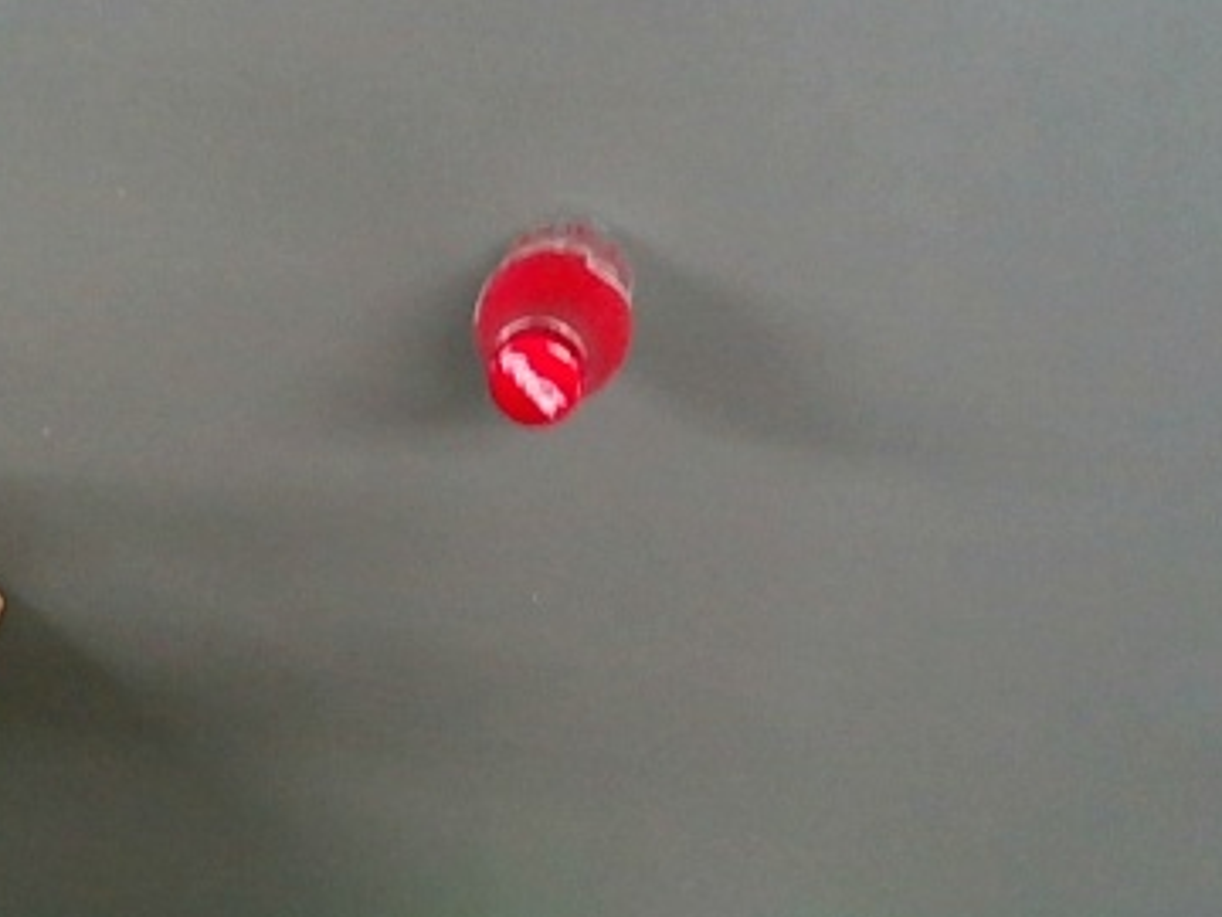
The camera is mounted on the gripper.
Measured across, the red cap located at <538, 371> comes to 2.5 centimetres.
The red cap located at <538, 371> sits 35.9 centimetres from the camera.
